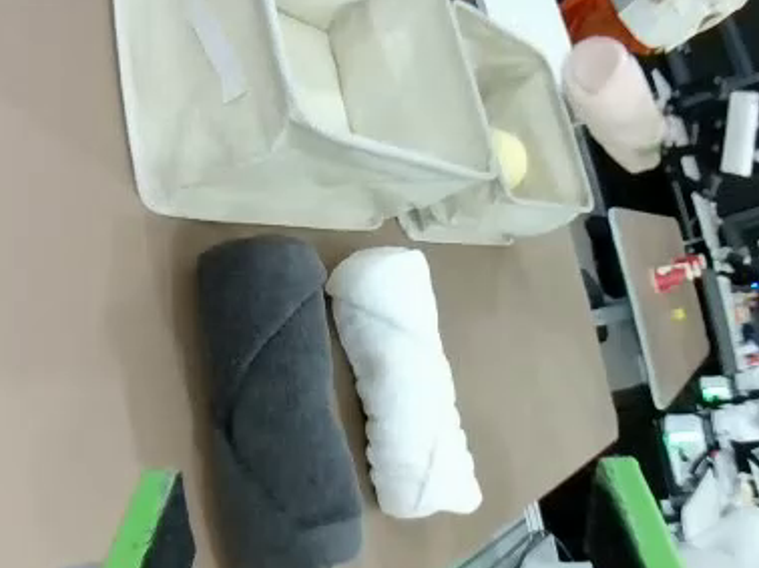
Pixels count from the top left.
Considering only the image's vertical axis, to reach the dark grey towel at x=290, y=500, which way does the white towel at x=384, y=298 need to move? down
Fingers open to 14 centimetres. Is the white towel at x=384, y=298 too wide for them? no
